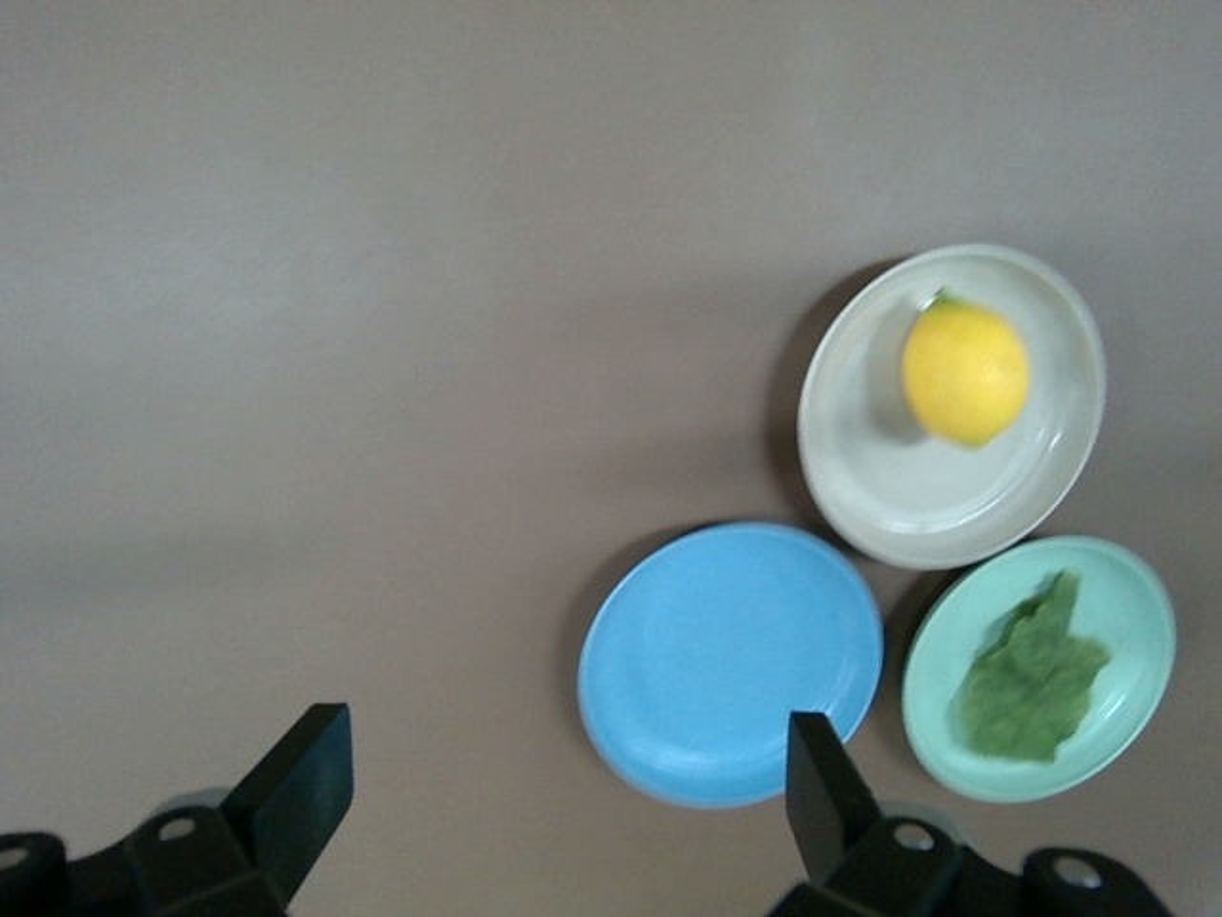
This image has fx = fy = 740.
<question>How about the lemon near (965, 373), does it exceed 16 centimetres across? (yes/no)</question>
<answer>no</answer>
